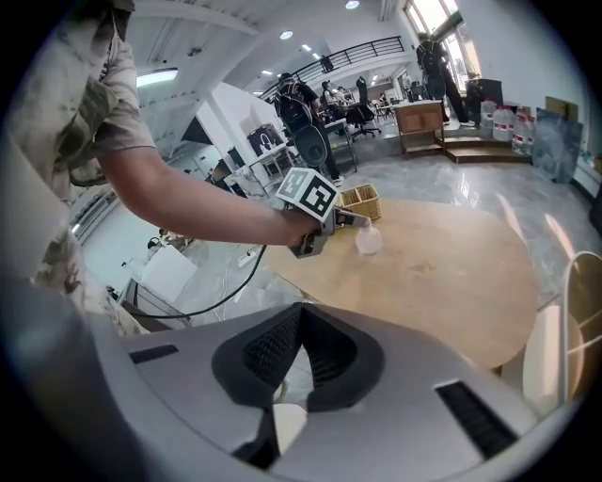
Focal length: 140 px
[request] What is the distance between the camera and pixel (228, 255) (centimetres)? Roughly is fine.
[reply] roughly 188 centimetres
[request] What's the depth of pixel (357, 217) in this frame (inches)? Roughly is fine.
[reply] roughly 12 inches
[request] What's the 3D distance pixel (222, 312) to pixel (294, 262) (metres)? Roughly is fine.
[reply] roughly 1.12 metres
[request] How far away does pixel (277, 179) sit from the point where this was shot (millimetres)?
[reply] roughly 2721 millimetres
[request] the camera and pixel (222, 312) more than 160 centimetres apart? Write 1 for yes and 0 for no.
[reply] 0
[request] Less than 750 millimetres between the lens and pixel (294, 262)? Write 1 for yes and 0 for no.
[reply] 1
